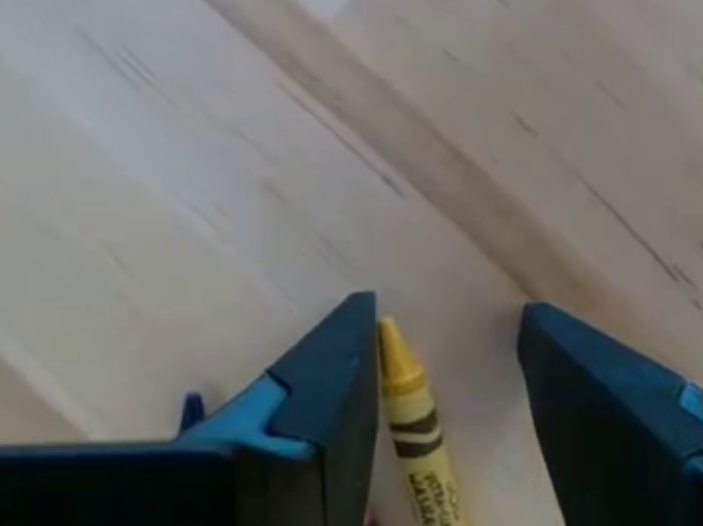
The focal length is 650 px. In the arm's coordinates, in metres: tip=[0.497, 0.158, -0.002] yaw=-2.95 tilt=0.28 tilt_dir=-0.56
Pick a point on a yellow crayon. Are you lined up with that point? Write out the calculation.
Yellow crayon: pixel (414, 441)
Going straight down, the gripper lands at: (468, 325)
Error right in the picture ≈ -0.008 m
Error up in the picture ≈ -0.018 m
Picture right, in the arm's axes = (cos(yaw), sin(yaw)) = (cos(-2.95), sin(-2.95)) = (-0.982, -0.190)
Picture up, in the arm's axes = (-sin(yaw), cos(yaw)) = (0.190, -0.982)
Move = error right × picture right + error up × picture up = -0.008 × (-0.982, -0.190) + (-0.018) × (0.190, -0.982) = (0.004, 0.019) m
Target = tip + move = (0.497, 0.158) + (0.004, 0.019) = (0.501, 0.177) m
Length of the move = √(0.004² + 0.019²) = 0.019 m
Lined up (within 0.02 m)? 0.019 < 0.02, so yes
